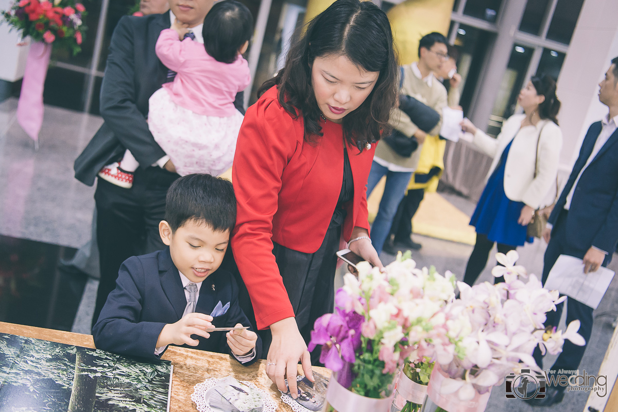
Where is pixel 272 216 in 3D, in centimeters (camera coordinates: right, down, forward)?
(-9, 3, 124)

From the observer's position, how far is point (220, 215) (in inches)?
49.4

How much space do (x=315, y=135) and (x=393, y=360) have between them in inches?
25.8

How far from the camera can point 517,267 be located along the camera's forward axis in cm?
89

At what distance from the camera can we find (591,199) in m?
2.52

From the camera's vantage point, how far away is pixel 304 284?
1423mm

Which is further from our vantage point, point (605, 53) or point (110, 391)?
point (605, 53)

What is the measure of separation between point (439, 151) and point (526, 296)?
343cm

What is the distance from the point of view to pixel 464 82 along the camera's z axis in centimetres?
937

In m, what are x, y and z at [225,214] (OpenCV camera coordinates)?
(-0.22, 0.02, 1.26)

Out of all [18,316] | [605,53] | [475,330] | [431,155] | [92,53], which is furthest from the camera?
[92,53]

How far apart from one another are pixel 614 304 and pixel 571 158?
2.18 metres

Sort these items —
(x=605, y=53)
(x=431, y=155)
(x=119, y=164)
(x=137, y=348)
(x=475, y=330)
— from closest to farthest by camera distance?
1. (x=475, y=330)
2. (x=137, y=348)
3. (x=119, y=164)
4. (x=431, y=155)
5. (x=605, y=53)

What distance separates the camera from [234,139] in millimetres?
1913

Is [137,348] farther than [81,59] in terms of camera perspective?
No

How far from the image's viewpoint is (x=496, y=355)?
0.80m

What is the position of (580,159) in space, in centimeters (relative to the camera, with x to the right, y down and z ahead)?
(150, -26, 271)

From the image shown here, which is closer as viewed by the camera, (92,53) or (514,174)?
(514,174)

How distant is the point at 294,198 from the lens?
4.19ft

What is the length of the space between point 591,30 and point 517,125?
266cm

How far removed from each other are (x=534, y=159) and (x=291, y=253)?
7.56 feet

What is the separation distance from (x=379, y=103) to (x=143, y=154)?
35.4 inches

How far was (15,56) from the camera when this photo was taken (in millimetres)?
6195
